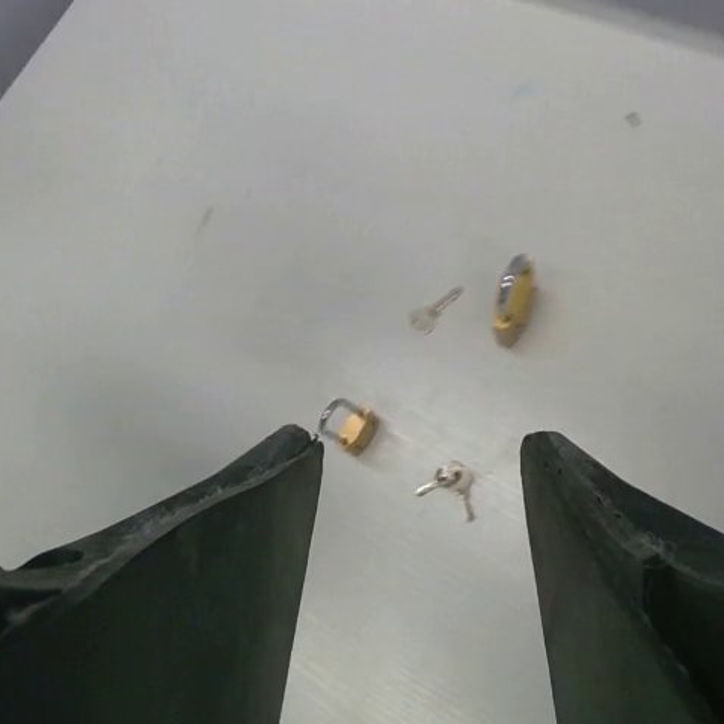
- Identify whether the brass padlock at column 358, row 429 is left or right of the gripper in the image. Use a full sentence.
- To line up with the brass padlock at column 358, row 429, the gripper must shift left.
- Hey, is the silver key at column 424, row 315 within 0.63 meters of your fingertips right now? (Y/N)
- Y.
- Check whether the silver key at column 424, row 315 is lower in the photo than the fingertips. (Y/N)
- N.
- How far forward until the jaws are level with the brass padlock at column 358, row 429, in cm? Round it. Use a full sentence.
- The forward distance from the fingertips along the gripper's axis to the brass padlock at column 358, row 429 is 15 centimeters.
